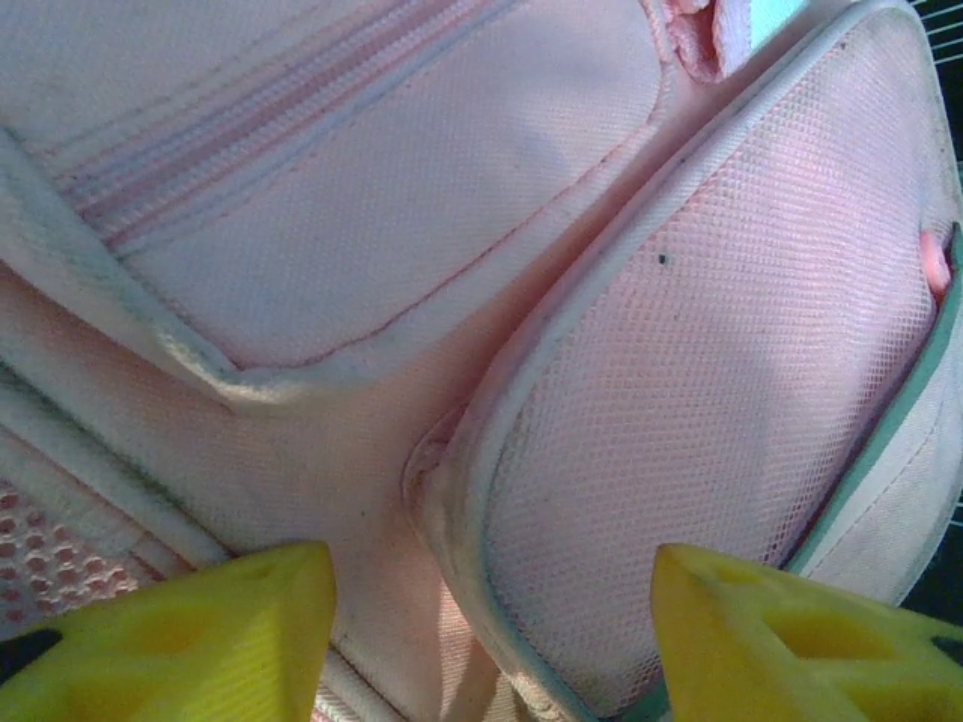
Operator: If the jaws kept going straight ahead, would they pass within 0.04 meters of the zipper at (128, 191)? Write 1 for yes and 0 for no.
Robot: 0
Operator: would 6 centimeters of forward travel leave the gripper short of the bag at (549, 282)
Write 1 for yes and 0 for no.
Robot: 0
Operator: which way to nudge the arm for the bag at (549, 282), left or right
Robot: right
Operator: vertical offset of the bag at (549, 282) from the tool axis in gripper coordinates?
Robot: up: 0.034 meters
